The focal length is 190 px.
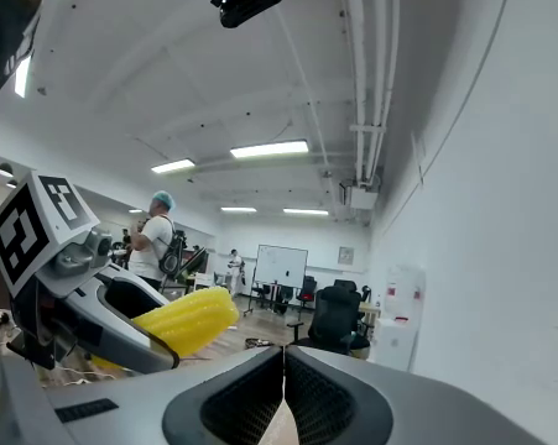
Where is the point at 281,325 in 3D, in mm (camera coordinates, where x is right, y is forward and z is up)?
(34, 3457, -2116)

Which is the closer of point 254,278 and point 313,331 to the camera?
point 313,331

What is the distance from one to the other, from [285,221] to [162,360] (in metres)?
4.883

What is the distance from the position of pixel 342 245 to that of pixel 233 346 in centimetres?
336.8

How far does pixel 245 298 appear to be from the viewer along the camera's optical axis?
15.224 feet

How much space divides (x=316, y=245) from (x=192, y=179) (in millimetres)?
3751

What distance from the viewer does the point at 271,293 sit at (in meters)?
4.428

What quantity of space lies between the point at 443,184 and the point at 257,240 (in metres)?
4.373

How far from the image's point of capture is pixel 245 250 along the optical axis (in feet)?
16.396

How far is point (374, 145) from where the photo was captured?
202.7 cm

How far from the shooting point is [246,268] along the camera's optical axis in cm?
479.2

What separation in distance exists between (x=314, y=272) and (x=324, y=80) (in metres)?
3.889

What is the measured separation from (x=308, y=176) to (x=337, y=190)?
745 mm

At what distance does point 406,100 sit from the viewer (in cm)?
183.9

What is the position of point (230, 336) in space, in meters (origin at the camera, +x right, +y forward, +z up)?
(-0.798, 2.589, -1.800)

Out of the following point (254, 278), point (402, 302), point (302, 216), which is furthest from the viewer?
point (302, 216)

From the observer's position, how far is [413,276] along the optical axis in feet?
4.039

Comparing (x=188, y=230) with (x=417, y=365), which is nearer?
(x=417, y=365)

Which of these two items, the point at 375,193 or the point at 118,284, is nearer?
the point at 118,284

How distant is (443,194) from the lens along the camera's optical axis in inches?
40.79

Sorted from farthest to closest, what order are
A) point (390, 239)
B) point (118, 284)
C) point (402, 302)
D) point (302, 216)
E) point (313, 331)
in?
point (302, 216)
point (390, 239)
point (313, 331)
point (402, 302)
point (118, 284)

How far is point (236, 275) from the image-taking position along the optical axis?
441.5 centimetres

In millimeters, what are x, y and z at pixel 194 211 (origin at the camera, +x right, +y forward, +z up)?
(-2329, 5011, 330)
